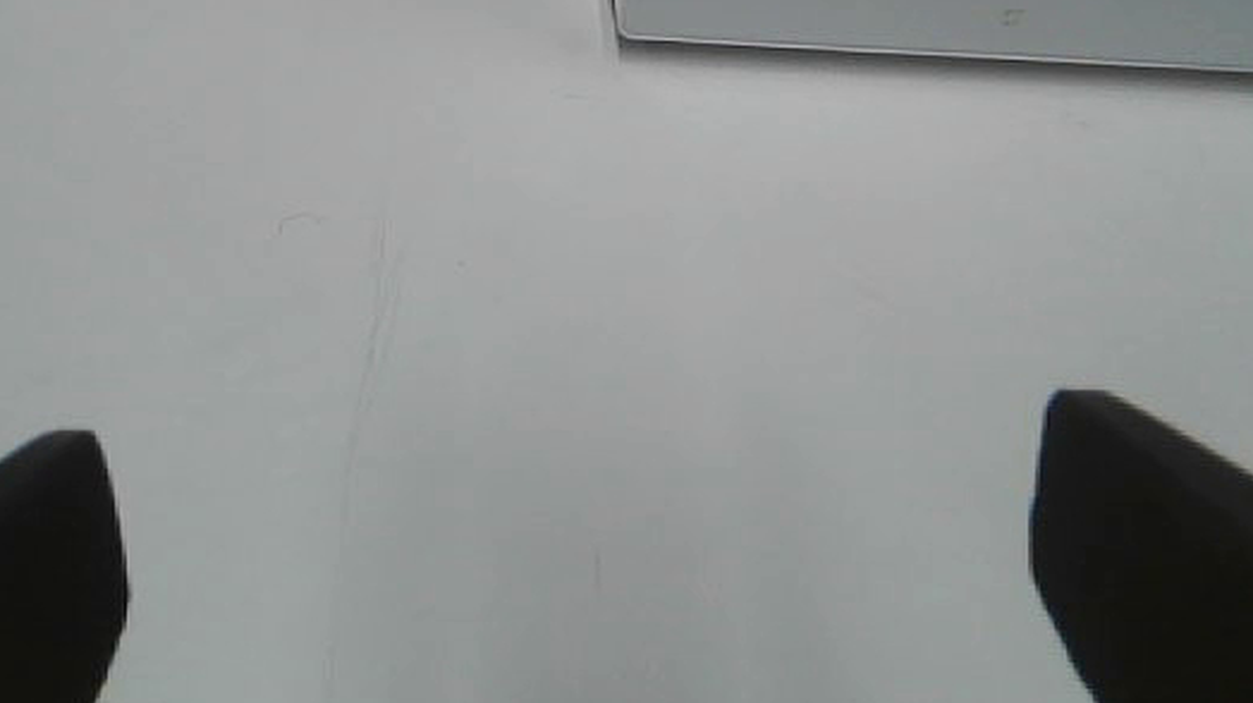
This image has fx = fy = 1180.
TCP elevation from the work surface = 25 centimeters
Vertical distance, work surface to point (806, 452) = 0 centimeters
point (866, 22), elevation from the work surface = 3 centimeters
